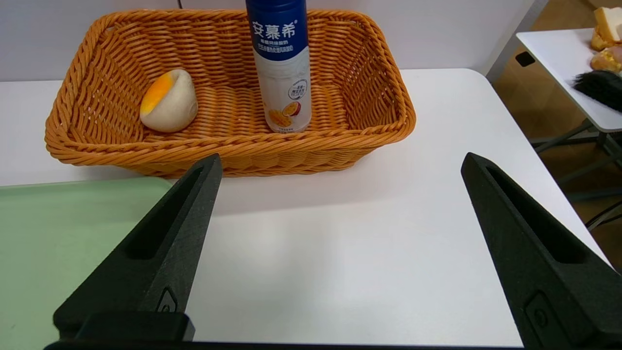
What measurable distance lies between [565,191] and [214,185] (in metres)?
1.534

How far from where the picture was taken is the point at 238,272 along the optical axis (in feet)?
0.927

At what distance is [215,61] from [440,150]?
29.3cm

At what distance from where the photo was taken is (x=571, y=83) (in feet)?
2.863

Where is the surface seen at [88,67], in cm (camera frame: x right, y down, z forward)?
(-20.8, -10.3, 28.9)

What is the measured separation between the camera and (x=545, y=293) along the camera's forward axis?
0.076 meters

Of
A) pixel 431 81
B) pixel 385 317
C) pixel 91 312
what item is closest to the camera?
pixel 91 312

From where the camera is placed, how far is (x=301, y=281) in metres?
0.281

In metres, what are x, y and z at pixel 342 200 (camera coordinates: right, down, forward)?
(0.031, 0.022, 0.336)

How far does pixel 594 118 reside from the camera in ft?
2.607

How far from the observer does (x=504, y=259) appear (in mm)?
95

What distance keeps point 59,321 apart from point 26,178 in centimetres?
35.7

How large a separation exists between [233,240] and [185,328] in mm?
245

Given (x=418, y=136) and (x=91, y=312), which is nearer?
(x=91, y=312)

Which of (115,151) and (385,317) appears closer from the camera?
(115,151)

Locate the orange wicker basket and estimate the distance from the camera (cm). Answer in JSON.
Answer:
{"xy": [369, 131], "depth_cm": 26.7}

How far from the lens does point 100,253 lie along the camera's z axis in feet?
0.917

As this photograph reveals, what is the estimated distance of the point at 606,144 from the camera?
1344 millimetres
